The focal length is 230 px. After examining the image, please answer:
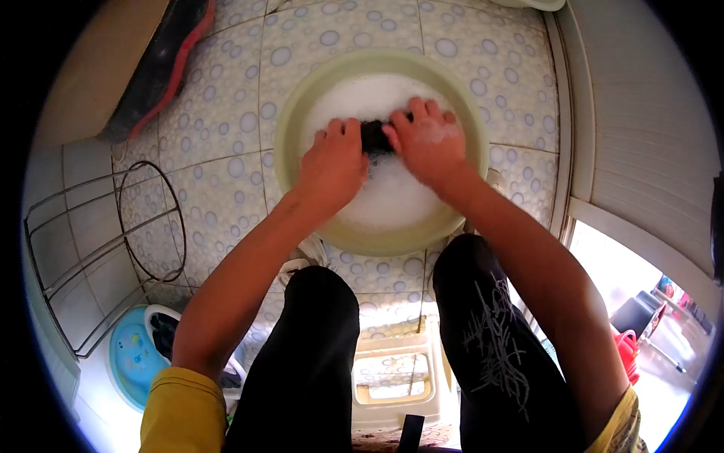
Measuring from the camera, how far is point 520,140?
36.9 centimetres

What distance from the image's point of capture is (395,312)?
489 millimetres

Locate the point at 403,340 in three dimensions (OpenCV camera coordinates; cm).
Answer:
(5.8, 22.7, 44.5)

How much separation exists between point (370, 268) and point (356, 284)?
0.047 metres

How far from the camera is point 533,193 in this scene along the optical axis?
1.340 ft

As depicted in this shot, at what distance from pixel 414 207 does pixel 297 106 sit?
0.223 m

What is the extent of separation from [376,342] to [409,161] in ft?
1.187

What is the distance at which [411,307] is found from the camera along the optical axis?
0.486 metres

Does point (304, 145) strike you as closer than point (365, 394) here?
Yes

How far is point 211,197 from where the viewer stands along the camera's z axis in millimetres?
394

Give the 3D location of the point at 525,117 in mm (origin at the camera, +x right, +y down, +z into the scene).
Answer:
(300, -228, 352)

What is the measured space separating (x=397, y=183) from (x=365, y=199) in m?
0.056

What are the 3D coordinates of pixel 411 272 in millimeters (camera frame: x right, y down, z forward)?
(71, 83, 458)

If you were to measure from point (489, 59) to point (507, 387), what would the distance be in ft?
1.642

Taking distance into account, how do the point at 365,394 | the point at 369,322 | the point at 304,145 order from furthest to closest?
the point at 365,394 > the point at 369,322 > the point at 304,145

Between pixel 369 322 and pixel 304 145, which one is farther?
pixel 369 322

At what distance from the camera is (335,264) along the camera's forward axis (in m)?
0.445

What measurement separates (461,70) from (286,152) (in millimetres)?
332

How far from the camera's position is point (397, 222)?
13.66 inches

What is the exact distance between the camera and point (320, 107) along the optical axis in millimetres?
292

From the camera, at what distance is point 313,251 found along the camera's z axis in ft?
1.302

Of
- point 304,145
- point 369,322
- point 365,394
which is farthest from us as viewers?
point 365,394
